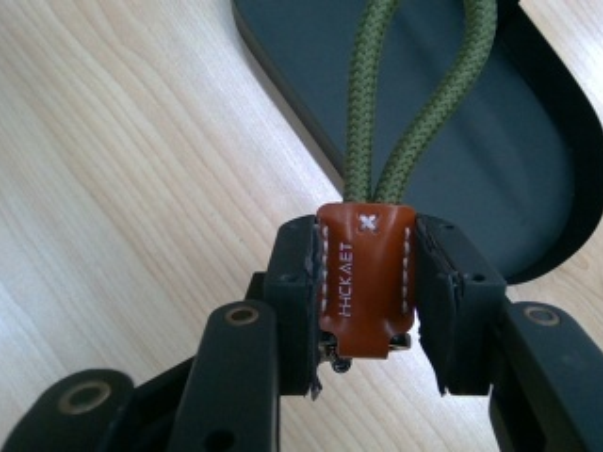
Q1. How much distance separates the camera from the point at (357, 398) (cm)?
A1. 24.5

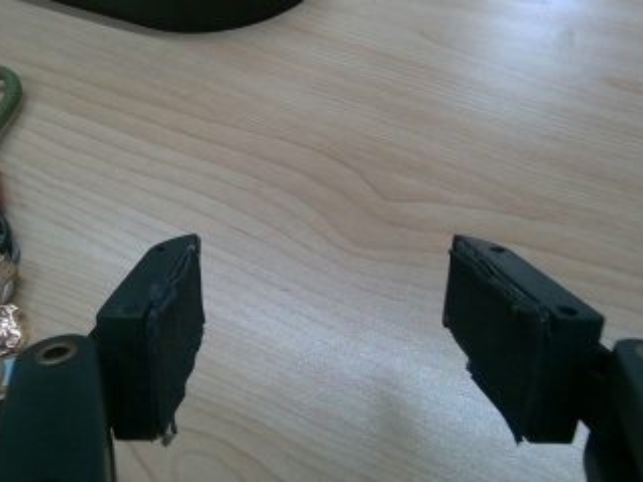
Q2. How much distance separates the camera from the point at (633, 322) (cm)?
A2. 15.9

